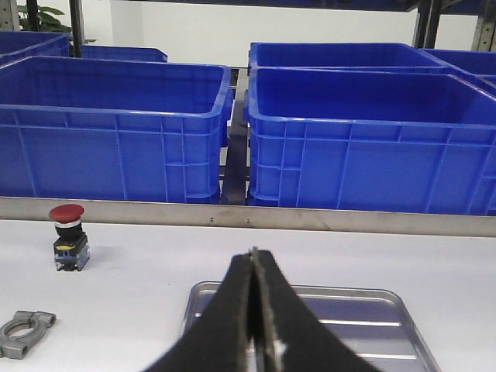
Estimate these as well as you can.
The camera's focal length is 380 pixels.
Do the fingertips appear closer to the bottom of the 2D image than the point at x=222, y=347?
no
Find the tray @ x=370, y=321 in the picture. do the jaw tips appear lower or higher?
higher
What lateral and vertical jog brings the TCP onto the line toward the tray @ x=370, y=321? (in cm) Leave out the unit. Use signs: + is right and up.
12.9, -21.2
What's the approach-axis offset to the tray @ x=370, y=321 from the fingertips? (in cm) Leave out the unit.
22.4
